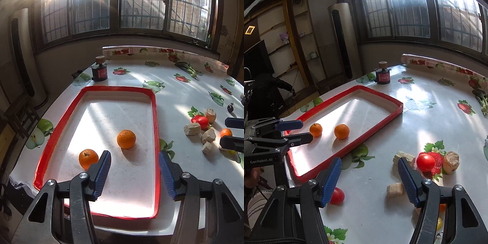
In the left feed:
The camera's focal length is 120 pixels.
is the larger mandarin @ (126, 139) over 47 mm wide no
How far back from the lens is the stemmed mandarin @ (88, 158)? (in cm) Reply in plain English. Along the camera's viewing axis, the stemmed mandarin @ (88, 158) is 16.7 cm out.
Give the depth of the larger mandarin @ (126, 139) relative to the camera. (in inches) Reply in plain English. In this image, the depth of the larger mandarin @ (126, 139) is roughly 7.9 in.
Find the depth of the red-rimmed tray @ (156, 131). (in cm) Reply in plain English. The range from the camera to the red-rimmed tray @ (156, 131) is 21.6 cm.
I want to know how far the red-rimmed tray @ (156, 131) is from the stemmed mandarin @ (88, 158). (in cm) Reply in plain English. Straight-line distance, the red-rimmed tray @ (156, 131) to the stemmed mandarin @ (88, 158): 13.1 cm.
